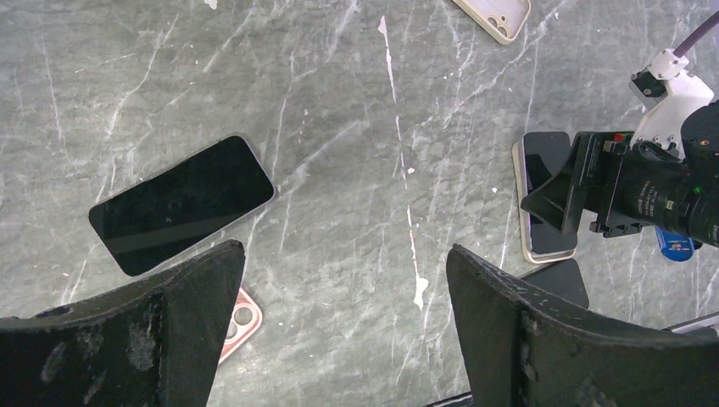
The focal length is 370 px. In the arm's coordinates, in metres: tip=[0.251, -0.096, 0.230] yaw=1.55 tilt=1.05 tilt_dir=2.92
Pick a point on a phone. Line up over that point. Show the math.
Phone: pixel (183, 203)
Spot straight below the gripper: (278, 249)
Offset right in the image ≈ -0.086 m
Offset up in the image ≈ 0.039 m
Image right, in the arm's axes = (cos(yaw), sin(yaw)) = (cos(1.55), sin(1.55)) = (0.021, 1.000)
Image up, in the arm's axes = (-sin(yaw), cos(yaw)) = (-1.000, 0.021)
Move = offset right × image right + offset up × image up = -0.086 × (0.021, 1.000) + 0.039 × (-1.000, 0.021) = (-0.041, -0.085) m
Target = tip + move = (0.251, -0.096) + (-0.041, -0.085) = (0.210, -0.181) m
Distance to move = √((-0.041)² + (-0.085)²) = 0.094 m
Lined up already (within 0.02 m)? 0.094 ≥ 0.02, so no
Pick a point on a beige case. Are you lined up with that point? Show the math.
Beige case: pixel (500, 16)
Spot straight below the gripper: (278, 249)
Offset right in the image ≈ 0.261 m
Offset up in the image ≈ 0.295 m
Image right, in the arm's axes = (cos(yaw), sin(yaw)) = (cos(1.55), sin(1.55)) = (0.021, 1.000)
Image up, in the arm's axes = (-sin(yaw), cos(yaw)) = (-1.000, 0.021)
Move = offset right × image right + offset up × image up = 0.261 × (0.021, 1.000) + 0.295 × (-1.000, 0.021) = (-0.290, 0.267) m
Target = tip + move = (0.251, -0.096) + (-0.290, 0.267) = (-0.039, 0.171) m
Distance to move = √((-0.290)² + 0.267²) = 0.394 m
Lined up (within 0.02 m)? 0.394 ≥ 0.02, so no
